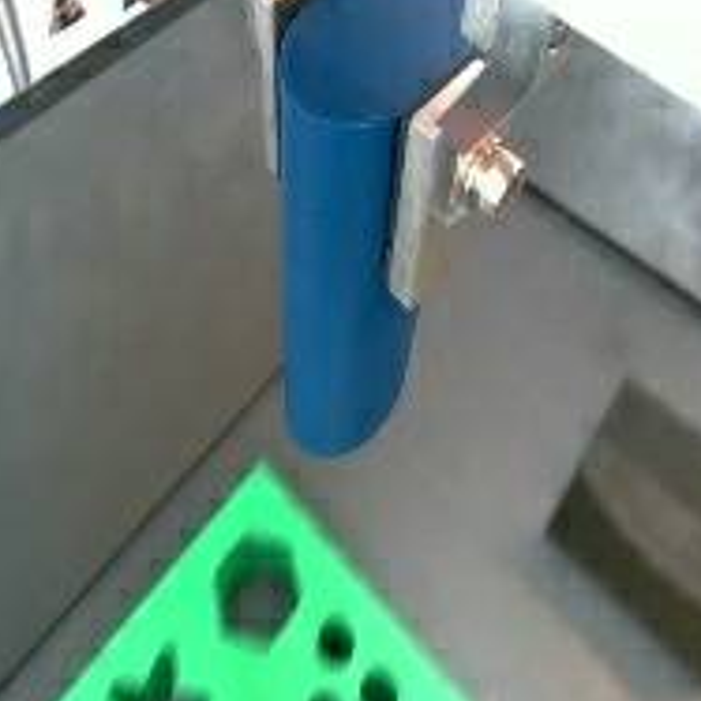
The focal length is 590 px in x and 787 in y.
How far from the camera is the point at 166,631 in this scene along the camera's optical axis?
33.4 cm

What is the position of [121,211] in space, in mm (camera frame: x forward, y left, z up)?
(390, 156, 71)

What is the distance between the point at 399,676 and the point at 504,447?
0.173 meters

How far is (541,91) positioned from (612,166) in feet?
0.279

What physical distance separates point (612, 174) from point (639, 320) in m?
0.104

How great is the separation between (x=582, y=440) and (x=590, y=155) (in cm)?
21.1

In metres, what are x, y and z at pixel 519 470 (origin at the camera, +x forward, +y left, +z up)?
(0.446, -0.125, -0.067)

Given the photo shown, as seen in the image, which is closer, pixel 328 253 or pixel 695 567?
pixel 328 253

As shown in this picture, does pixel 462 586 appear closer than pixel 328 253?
No

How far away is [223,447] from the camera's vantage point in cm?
44.2

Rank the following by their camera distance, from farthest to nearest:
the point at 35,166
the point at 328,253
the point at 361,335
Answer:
the point at 35,166
the point at 361,335
the point at 328,253

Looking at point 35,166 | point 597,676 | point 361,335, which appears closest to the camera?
point 361,335

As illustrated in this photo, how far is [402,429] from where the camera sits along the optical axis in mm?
457

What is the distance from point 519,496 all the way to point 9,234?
0.370 metres

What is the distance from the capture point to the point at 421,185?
116 millimetres

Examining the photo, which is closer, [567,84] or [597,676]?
[597,676]

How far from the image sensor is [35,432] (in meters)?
0.363

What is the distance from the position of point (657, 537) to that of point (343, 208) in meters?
0.380

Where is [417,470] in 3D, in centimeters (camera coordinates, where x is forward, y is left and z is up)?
(44.3, -5.0, -6.7)

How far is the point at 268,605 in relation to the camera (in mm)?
389

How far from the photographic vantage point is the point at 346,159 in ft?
0.398

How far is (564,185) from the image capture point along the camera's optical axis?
0.560 meters

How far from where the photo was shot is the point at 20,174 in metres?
0.353
